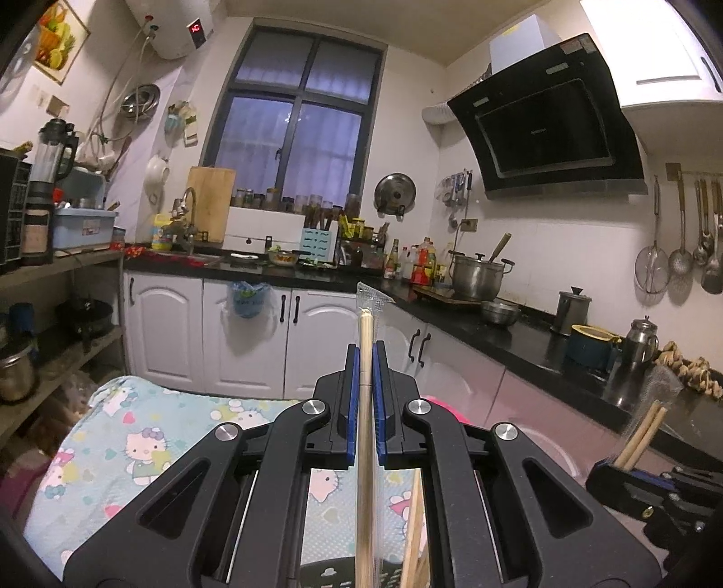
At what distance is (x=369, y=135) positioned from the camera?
1.76 m

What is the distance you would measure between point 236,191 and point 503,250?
161.7 centimetres

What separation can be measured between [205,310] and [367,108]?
5.830ft

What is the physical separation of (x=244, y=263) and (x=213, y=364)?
20.66 inches

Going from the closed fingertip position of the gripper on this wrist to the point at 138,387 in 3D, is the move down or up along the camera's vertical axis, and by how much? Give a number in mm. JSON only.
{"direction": "down", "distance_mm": 169}

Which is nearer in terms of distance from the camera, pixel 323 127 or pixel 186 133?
pixel 186 133

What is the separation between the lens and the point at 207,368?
1.15 meters

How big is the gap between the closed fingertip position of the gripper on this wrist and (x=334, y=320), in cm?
117.7

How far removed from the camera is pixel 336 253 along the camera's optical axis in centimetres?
177.2

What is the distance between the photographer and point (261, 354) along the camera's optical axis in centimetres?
122.4

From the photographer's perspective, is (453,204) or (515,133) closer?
(515,133)

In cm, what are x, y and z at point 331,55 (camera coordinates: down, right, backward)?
(-185.8, -23.6, -164.2)

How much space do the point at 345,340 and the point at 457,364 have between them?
66.8 centimetres

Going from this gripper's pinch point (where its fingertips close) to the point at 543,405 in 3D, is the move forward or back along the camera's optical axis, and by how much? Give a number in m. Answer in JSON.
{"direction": "forward", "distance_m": 0.326}

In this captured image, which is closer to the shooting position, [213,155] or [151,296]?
[151,296]

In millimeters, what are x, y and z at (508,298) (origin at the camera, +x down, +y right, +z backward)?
(52, 724, -1233)

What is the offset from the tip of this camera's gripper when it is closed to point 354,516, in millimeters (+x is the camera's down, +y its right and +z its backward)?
(270, -8, -149)

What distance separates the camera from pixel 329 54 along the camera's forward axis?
5.363 ft

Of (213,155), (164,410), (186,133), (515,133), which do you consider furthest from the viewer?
(213,155)

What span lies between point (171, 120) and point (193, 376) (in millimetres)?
1466

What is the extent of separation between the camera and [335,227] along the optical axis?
5.820 ft

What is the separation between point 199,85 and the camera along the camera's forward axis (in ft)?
4.17

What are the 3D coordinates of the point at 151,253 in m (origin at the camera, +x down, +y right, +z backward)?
(-0.158, -0.969, -1.014)

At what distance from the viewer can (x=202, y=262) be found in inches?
44.35

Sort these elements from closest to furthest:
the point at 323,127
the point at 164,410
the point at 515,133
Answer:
the point at 164,410
the point at 515,133
the point at 323,127

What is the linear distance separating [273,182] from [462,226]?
1.27 metres

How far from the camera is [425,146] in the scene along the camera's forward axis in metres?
1.85
